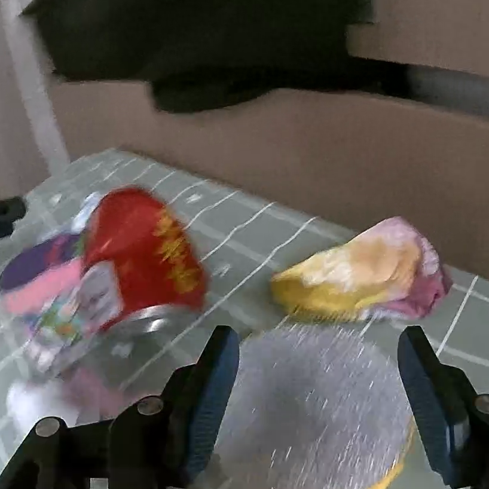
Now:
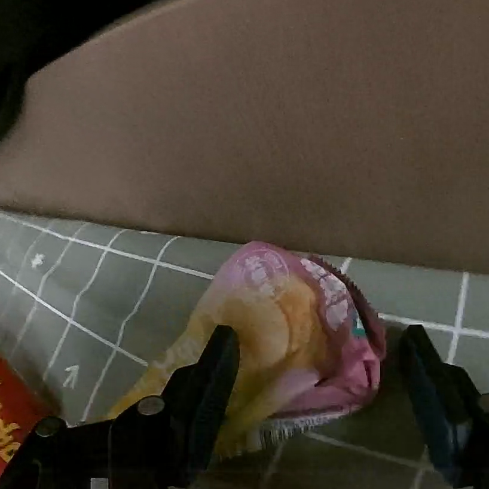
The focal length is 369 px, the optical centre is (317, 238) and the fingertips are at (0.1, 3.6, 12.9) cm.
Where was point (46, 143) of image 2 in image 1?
[254, 126]
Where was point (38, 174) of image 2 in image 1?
[212, 139]
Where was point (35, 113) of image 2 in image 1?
[263, 106]
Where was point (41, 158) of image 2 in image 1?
[233, 131]
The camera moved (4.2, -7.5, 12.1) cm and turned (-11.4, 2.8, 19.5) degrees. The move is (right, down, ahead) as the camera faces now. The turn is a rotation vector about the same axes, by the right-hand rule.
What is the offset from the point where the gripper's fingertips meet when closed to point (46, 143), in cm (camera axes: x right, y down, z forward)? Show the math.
Match in image 1: (254, 126)
Lens distortion: too large to triangulate
Depth ≈ 15.5 cm
Right of the camera ≈ -14.7 cm
Down from the camera ≈ -5.1 cm
From the fingertips = (right, down, depth) − fingertips = (-14.7, -5.1, 15.5) − (0.1, 3.6, 12.9) = (-14.8, -8.7, 2.6) cm
If I closed now, would that point be between the fingertips? no
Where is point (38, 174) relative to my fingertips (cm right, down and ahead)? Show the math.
Match in image 1: (212, 139)
Lens distortion: too large to triangulate
Depth ≈ 19.2 cm
Right of the camera ≈ -18.7 cm
Down from the camera ≈ -4.3 cm
From the fingertips = (right, down, depth) − fingertips = (-18.7, -4.3, 19.2) − (0.1, 3.6, 12.9) = (-18.8, -7.9, 6.3) cm
If I closed now, would that point be between the fingertips? no
